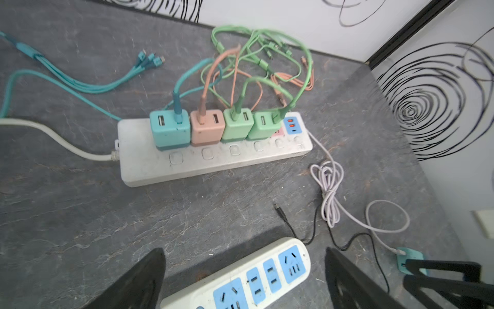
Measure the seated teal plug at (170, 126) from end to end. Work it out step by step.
Actual size ≈ 4.6 cm
Edge pixels: (168, 110), (173, 148)
Size in the image = √((173 − 168)² + (148 − 110)²) = 38 px
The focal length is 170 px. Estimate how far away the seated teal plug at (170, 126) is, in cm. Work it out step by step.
Distance = focal length × actual size ÷ size in the image = 170 × 4.6 ÷ 38 = 20.6 cm
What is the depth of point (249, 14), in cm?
41.7
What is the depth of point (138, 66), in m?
0.280
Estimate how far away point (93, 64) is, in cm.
26.1
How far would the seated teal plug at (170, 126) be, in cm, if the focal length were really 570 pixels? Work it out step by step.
Distance = focal length × actual size ÷ size in the image = 570 × 4.6 ÷ 38 = 69.0 cm
